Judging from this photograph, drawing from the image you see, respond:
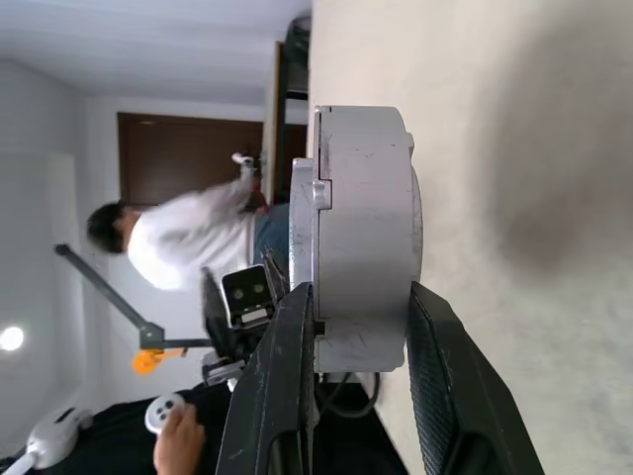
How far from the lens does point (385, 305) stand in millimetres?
92

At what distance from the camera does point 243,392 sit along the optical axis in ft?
0.216

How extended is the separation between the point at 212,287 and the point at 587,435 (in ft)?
0.748

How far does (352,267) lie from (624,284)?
0.091m

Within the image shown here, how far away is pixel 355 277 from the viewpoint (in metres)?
0.090

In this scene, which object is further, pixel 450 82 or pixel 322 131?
pixel 450 82

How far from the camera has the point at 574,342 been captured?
13.5 cm

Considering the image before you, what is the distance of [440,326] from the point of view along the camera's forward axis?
7.6 centimetres

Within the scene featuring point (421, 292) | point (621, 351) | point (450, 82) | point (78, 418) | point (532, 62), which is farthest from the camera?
point (78, 418)

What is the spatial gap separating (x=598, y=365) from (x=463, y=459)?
9.5 centimetres

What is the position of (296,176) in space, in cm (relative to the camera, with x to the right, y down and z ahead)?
(-0.4, -1.7, 11.3)

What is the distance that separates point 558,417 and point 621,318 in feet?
0.155

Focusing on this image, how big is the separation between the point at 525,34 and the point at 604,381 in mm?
134

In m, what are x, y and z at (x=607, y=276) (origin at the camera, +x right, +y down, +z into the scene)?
(0.095, 0.013, 0.123)

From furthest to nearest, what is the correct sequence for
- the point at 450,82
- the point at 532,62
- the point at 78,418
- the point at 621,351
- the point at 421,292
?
the point at 78,418 → the point at 450,82 → the point at 532,62 → the point at 621,351 → the point at 421,292

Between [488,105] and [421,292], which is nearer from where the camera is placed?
[421,292]

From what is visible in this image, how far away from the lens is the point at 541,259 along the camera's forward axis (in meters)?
0.150

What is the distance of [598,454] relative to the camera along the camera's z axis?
126mm

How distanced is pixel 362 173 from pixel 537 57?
11.1cm

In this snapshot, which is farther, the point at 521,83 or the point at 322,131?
the point at 521,83

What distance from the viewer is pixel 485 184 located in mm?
183

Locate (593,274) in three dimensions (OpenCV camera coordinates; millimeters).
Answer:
(94, 13, 128)

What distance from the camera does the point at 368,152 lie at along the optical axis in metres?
0.097
